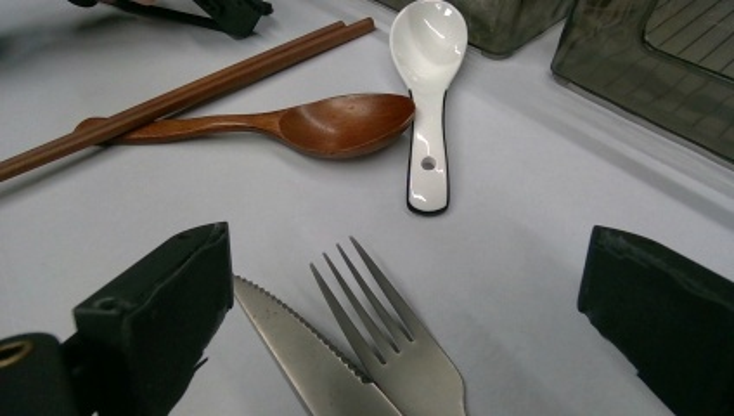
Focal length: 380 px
point-to-point distance the serrated knife at [289, 342]–the surface at [504, 144] (cm): 12.5
white ceramic spoon visible: yes
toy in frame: no
wooden spoon position in the image: [338, 125]
the steel fork z-depth (cm): 12.7
the surface at [302, 158]–the surface at [127, 32] distance (cm): 21.1
